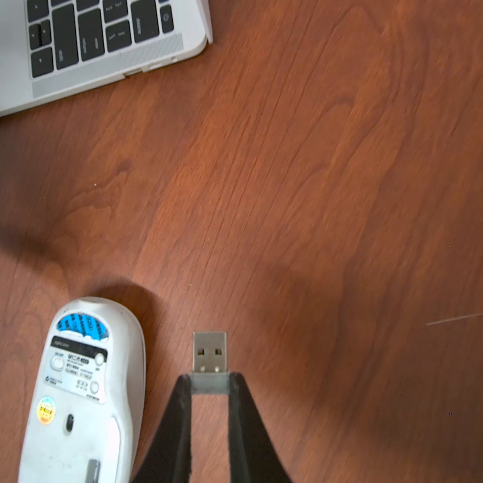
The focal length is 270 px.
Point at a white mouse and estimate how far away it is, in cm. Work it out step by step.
Position in the image: (85, 416)
Edge pixels: (35, 386), (143, 404)
Span in pixels = √((143 - 35)² + (404 - 386)²) = 109 px
Actual span ≈ 5.8 cm
Distance = focal length × actual span / span in pixels = 270 × 5.8 / 109 = 14.4 cm
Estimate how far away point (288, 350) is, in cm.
14.7
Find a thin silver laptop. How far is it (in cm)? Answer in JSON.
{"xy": [7, 56], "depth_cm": 19.3}
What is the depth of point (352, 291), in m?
0.144
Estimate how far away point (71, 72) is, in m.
0.182
